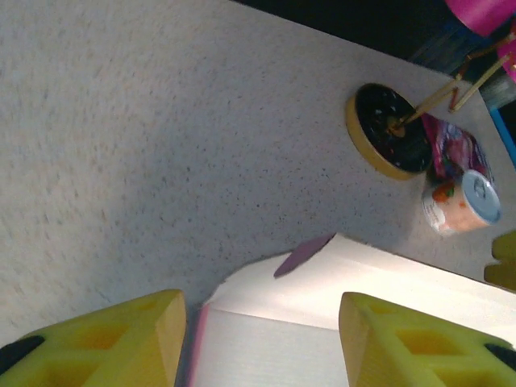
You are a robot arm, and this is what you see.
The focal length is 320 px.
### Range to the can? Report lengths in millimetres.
400 millimeters

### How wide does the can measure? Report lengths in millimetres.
68 millimeters

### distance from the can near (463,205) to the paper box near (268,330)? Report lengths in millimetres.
301 millimeters

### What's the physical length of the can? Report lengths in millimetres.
96 millimeters

